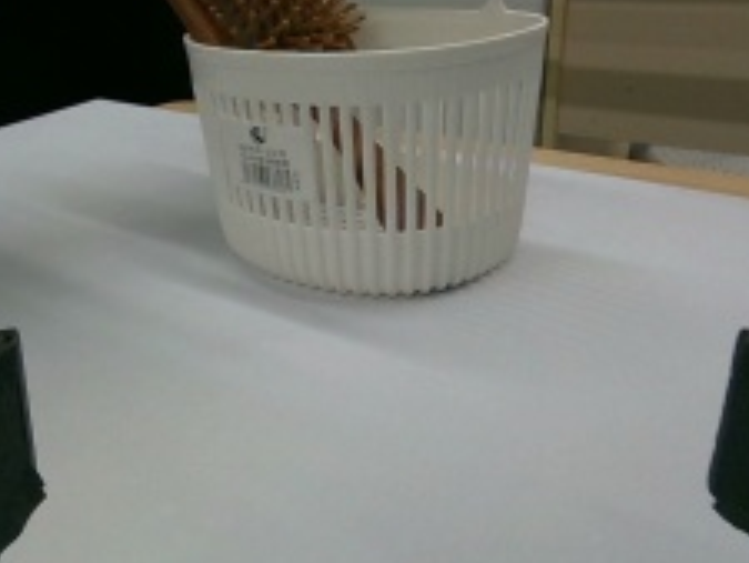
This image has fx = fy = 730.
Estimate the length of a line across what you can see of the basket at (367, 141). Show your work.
True span ~ 15.1 cm
Edges: (216, 208), (539, 66)
Apparent span = sqrt((539 - 216)**2 + (208 - 66)**2) = 353 px
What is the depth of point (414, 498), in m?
0.204
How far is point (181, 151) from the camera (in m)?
0.523
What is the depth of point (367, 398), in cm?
24.7
